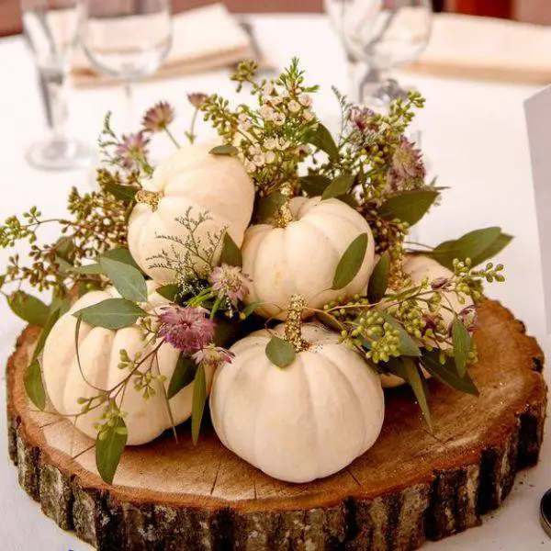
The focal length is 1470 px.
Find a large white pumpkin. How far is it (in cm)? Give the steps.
Pixel: (297, 407)
Edges: (210, 401), (383, 410)
Apparent size = √((383 − 210)² + (410 − 401)²) = 173 px
True size ≈ 9.0 cm
Depth = focal length × true size / apparent size = 1470 × 9.0 / 173 = 76.5 cm
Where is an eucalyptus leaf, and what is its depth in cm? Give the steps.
Pixel: (198, 402)
Edges: (195, 444), (201, 364)
Apparent size = √((201 − 195)² + (444 − 364)²) = 80 px
True size ≈ 4.3 cm
Depth = focal length × true size / apparent size = 1470 × 4.3 / 80 = 79.0 cm
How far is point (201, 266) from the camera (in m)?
0.793
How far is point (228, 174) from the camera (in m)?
0.806
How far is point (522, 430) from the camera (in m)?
0.838
